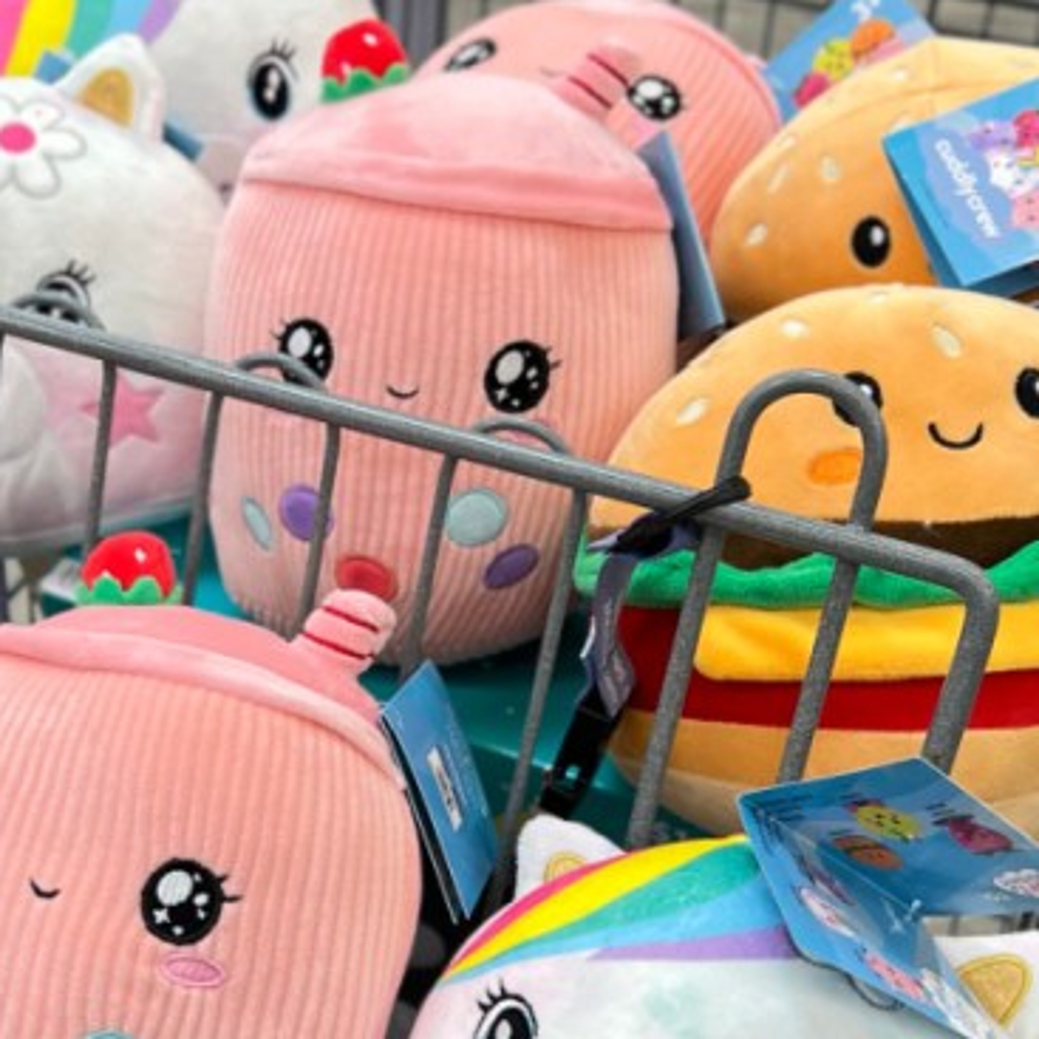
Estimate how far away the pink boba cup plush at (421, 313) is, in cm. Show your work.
Opposite edges: (441, 74), (441, 666)
Real size ≈ 25.8 cm
Apparent size = 666 - 74 = 592 px
Focal length ≈ 1980 px
Distance = focal length × real size / apparent size = 1980 × 25.8 / 592 = 86.3 cm
